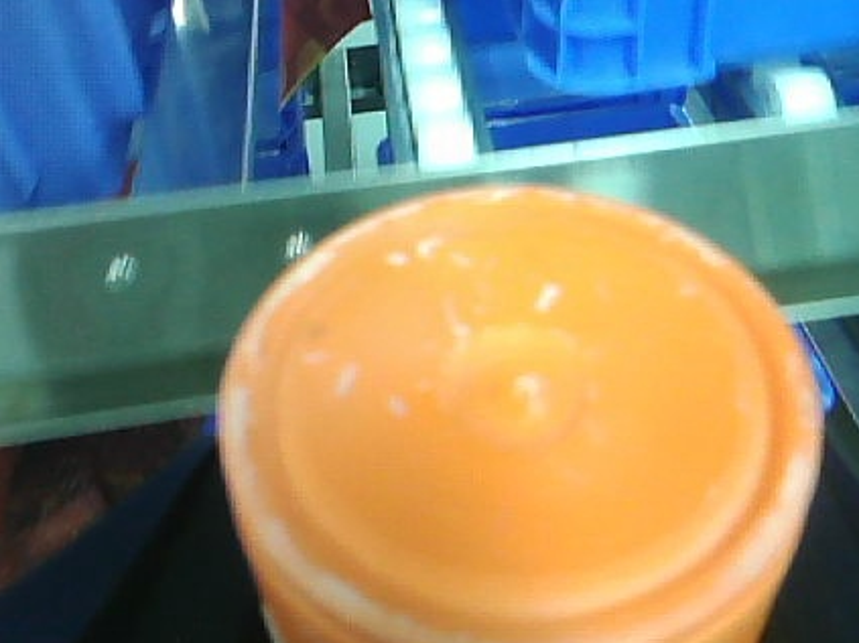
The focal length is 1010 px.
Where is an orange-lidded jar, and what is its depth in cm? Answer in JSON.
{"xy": [518, 400], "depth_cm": 8.3}
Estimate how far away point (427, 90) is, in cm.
43.2
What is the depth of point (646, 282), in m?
0.092
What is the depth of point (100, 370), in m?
0.340
